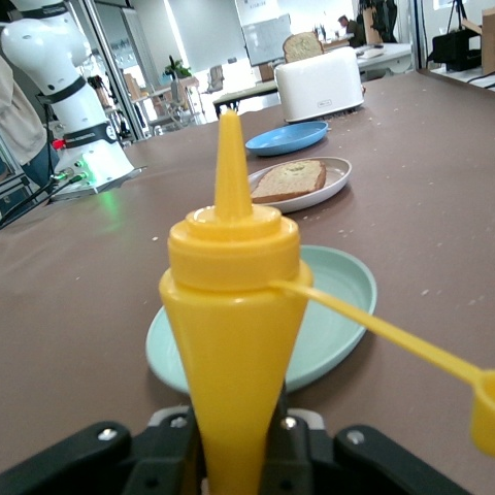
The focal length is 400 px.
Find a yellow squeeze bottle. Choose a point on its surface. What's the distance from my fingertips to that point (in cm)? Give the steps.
Where the fingertips would meet: pixel (246, 394), depth ≈ 16.4 cm
Yellow squeeze bottle: pixel (234, 325), depth ≈ 9.6 cm
Forward = object depth - fingertip depth = 9.6 - 16.4 = -6.8 cm
Right of the fingertips ≈ 0.2 cm
Down from the fingertips ≈ -4.2 cm
Straight-line distance = √(forward² + right² + down²) = √((-6.8)² + 0.2² + (-4.2)²) = 8.0 cm
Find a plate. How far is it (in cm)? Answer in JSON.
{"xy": [328, 335], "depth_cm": 31.7}
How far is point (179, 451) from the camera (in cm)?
10.4
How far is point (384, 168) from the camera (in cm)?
65.0
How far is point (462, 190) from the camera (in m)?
0.506
